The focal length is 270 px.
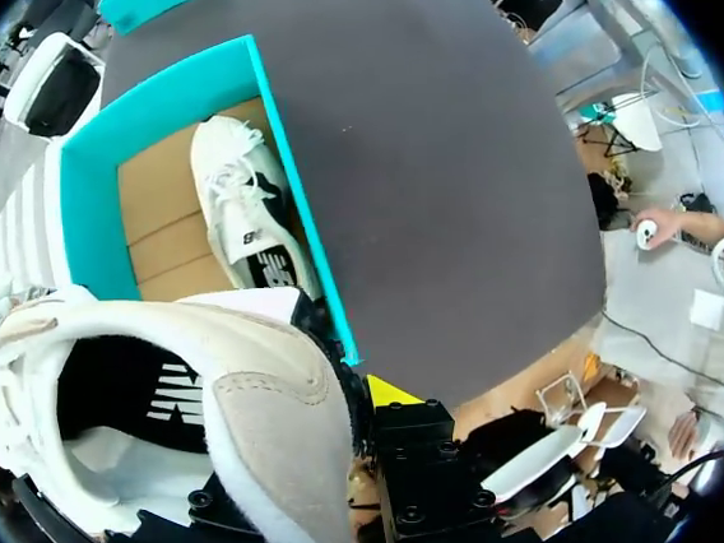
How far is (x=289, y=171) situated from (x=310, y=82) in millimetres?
243

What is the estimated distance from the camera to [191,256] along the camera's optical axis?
323 mm

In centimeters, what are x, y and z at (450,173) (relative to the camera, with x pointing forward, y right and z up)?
(38.7, 14.0, 15.1)

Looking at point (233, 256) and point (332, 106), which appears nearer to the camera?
point (233, 256)

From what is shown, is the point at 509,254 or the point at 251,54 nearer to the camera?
the point at 251,54

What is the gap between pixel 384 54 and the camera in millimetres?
353

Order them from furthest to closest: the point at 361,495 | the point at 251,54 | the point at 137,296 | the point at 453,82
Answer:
1. the point at 361,495
2. the point at 453,82
3. the point at 137,296
4. the point at 251,54

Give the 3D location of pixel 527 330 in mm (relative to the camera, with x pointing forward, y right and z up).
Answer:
(438, 318, -111)

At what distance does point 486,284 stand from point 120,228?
0.594 meters

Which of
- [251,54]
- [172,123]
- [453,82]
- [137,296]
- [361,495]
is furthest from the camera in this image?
[361,495]

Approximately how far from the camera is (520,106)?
0.406 meters

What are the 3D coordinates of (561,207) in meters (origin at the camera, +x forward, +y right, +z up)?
(0.437, 0.417, 0.133)

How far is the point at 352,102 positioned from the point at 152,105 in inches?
11.39

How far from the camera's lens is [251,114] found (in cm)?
32.1

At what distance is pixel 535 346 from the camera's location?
1.467ft

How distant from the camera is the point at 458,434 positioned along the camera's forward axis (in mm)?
1322

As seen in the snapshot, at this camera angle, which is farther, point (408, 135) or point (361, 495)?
point (361, 495)

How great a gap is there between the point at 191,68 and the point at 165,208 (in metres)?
0.206

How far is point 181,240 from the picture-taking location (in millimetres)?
319

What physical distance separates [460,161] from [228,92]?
1.197 ft

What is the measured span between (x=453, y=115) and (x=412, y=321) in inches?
13.62

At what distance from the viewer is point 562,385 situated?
1475 mm

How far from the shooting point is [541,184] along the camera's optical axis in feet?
1.387
